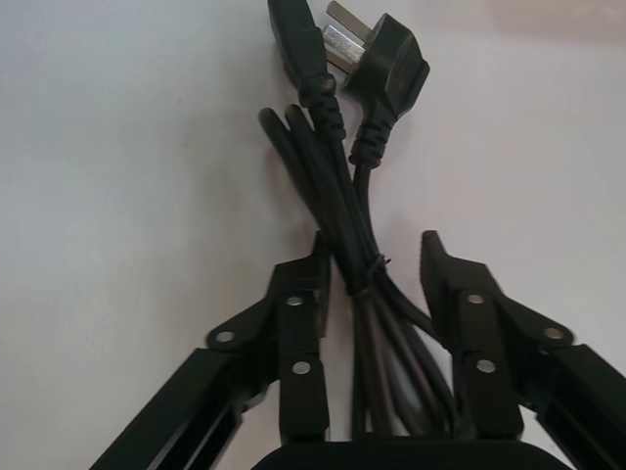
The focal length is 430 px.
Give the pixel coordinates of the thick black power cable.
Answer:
(348, 196)

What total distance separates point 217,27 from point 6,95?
7.9 centimetres

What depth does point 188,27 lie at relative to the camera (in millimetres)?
177

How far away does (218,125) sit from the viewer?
0.177m

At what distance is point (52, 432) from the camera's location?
0.151 m

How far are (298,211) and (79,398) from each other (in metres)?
0.104

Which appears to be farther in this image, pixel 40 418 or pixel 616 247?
pixel 616 247

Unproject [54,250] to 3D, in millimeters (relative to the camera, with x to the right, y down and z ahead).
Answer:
(-90, 5, 157)

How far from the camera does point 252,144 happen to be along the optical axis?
180mm

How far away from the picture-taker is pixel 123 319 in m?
0.160

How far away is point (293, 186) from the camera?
0.183m

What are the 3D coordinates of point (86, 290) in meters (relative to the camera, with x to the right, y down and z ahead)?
(-0.080, 0.020, 0.159)

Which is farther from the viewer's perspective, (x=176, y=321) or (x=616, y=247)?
(x=616, y=247)

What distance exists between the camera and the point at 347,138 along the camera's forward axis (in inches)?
7.39

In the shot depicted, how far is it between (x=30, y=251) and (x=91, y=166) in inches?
1.38

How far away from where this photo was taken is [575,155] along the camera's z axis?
224 mm

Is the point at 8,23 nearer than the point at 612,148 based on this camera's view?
Yes

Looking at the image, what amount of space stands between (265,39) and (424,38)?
0.258 feet
